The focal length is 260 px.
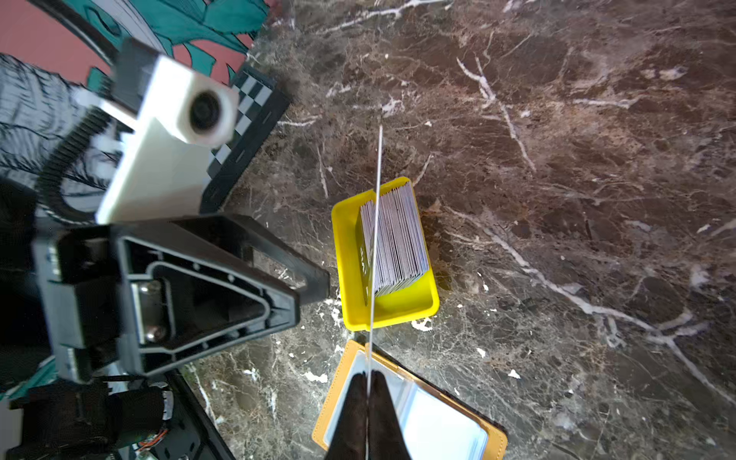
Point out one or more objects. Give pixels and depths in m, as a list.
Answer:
- tray (345,246): 0.292 m

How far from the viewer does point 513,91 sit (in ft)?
0.920

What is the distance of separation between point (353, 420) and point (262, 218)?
379mm

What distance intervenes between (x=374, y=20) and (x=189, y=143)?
0.400m

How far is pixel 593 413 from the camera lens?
193mm

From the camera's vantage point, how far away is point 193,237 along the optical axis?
123 millimetres

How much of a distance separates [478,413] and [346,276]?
166mm

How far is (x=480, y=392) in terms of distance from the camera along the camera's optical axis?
0.227 metres

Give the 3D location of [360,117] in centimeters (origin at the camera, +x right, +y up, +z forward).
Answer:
(-0.7, 16.2, 36.6)

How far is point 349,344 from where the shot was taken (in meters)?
0.278

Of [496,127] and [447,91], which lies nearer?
[496,127]

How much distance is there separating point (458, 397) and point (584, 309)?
0.416ft

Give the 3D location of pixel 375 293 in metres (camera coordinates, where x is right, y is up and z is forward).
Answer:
(0.010, -0.049, 0.249)

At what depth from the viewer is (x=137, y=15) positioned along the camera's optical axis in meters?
0.445

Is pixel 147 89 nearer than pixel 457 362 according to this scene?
Yes

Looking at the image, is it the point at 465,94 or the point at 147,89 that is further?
the point at 465,94

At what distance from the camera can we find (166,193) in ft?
0.481

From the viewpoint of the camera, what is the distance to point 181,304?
4.95 inches
